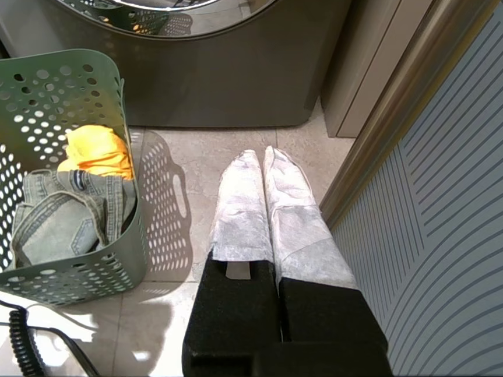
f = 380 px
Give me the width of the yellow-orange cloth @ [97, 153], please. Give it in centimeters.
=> 12.4 centimeters
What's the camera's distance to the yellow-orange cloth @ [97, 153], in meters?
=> 0.751 meters
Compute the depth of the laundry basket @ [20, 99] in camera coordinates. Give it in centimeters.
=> 69.5 centimeters
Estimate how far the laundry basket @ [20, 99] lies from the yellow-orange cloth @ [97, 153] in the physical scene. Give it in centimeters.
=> 16.9 centimeters
